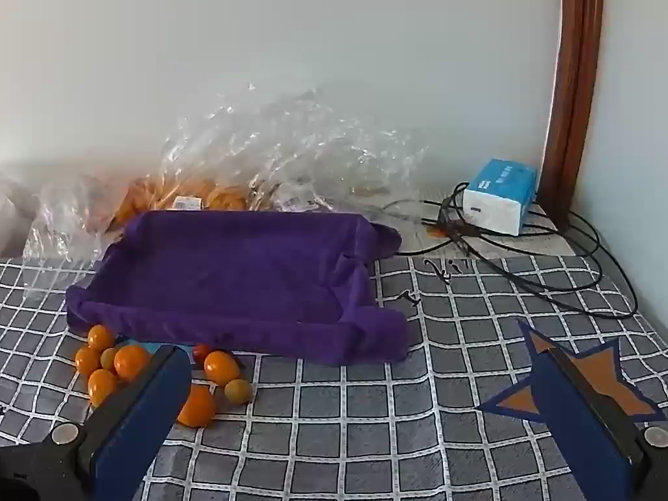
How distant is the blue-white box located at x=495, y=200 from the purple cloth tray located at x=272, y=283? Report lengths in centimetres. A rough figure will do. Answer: 32 cm
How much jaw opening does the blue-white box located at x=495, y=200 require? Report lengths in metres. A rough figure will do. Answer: 0.09 m
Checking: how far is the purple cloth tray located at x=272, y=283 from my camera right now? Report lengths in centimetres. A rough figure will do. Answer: 46 cm
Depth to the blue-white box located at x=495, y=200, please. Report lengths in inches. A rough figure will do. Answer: 21 in
